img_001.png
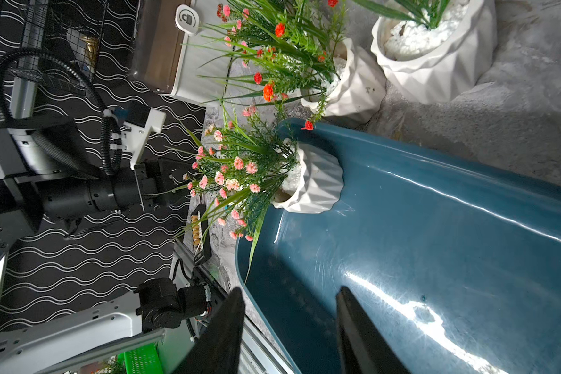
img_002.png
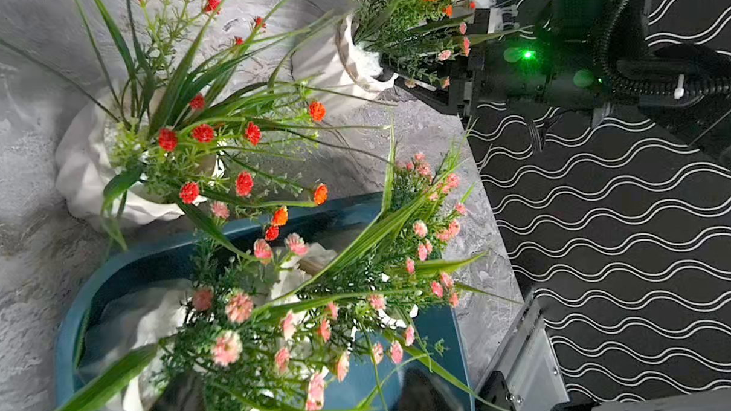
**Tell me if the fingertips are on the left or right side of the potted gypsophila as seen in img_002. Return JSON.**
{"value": "right"}

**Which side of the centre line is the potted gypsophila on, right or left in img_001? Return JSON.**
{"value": "right"}

